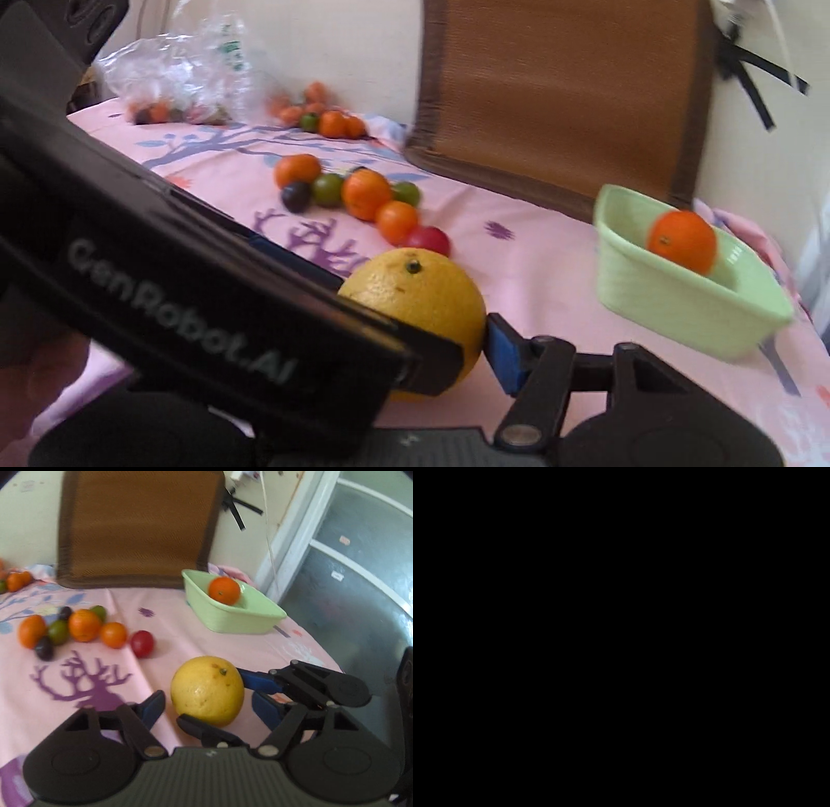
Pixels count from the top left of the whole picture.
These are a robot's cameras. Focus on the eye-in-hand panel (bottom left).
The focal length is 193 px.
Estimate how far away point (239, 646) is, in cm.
29.9
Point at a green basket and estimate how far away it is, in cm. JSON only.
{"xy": [240, 621], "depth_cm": 29.7}
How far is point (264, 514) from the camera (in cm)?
49.9
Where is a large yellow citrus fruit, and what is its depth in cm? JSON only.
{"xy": [208, 690], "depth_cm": 12.6}
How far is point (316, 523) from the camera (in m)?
0.455
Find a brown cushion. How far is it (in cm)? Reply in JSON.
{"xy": [137, 528], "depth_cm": 34.3}
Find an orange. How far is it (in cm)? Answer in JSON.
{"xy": [224, 590], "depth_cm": 34.9}
